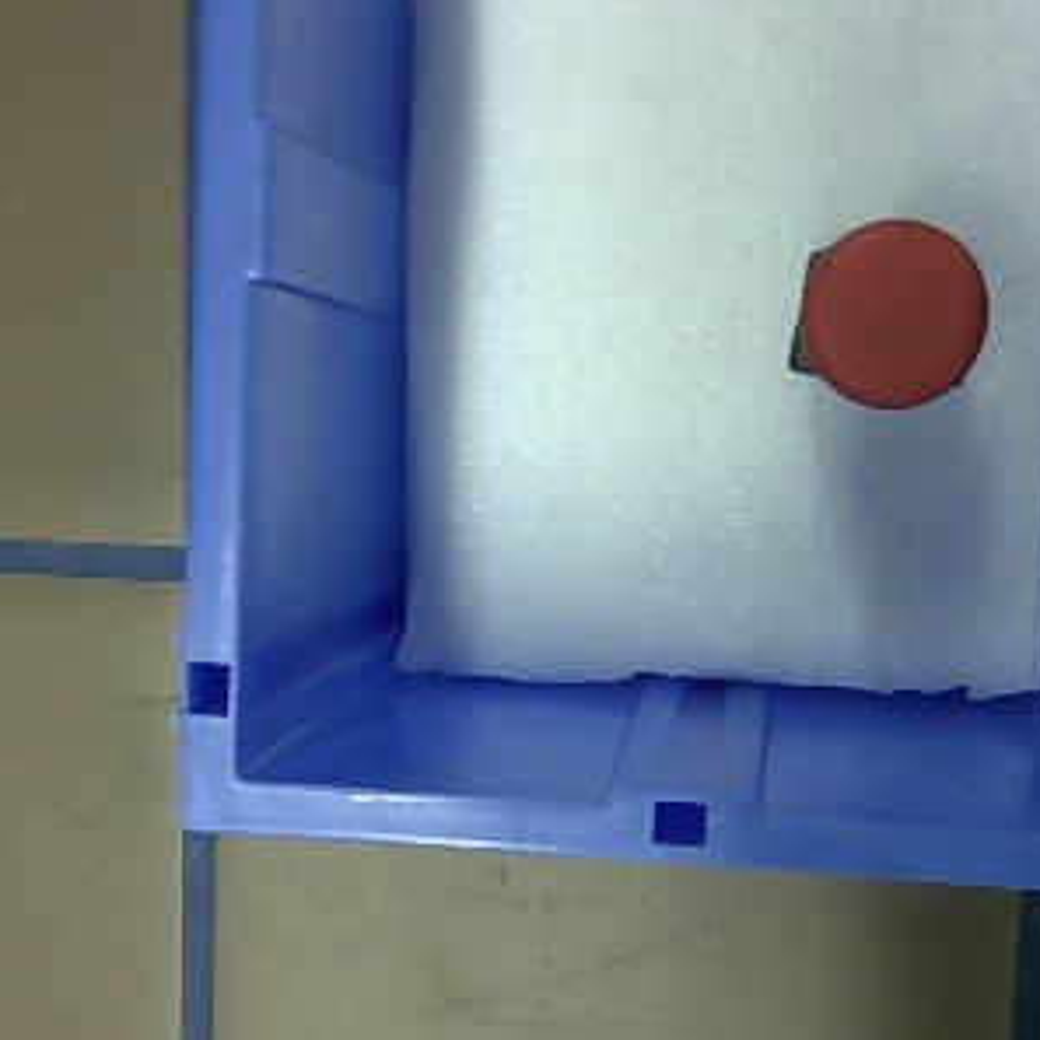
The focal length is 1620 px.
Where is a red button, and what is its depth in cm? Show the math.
Position in the image: (898, 306)
Endpoints: (803, 315), (989, 315)
Size in the image = 989 - 803 = 186 px
True size ≈ 3.7 cm
Distance from the camera = focal length * true size / size in the image = 1620 * 3.7 / 186 = 32.2 cm
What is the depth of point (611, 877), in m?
0.46
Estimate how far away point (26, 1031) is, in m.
0.48
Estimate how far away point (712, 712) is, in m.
0.40
